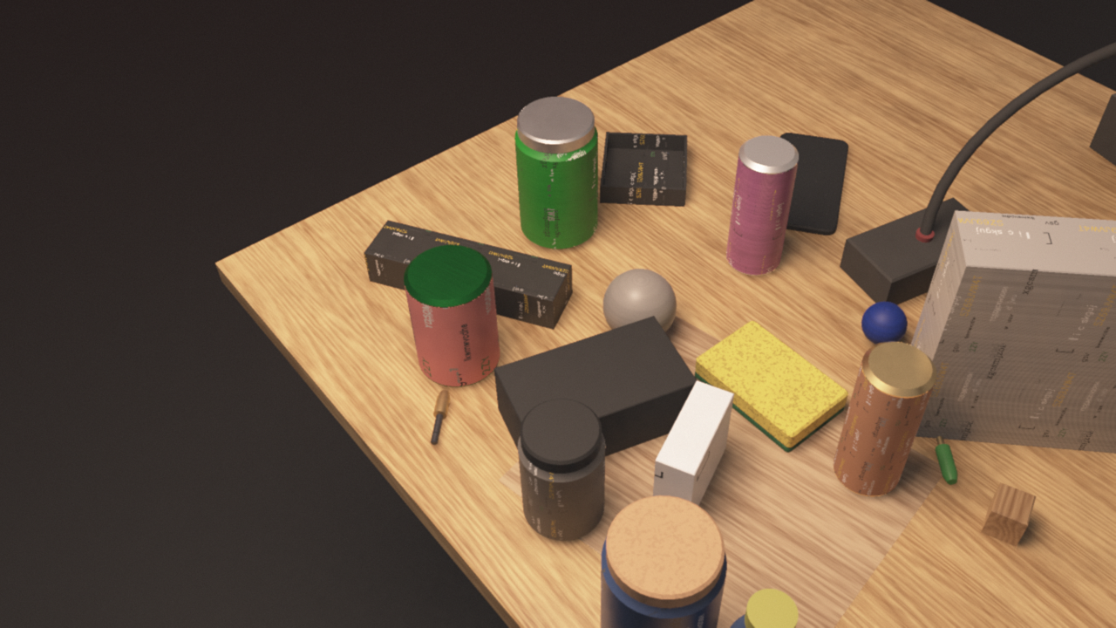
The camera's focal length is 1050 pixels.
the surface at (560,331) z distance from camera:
38.2 in
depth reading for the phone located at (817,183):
43.1 in
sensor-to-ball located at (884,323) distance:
36.3 in
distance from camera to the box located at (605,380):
33.7 in
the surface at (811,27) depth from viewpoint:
51.8 in
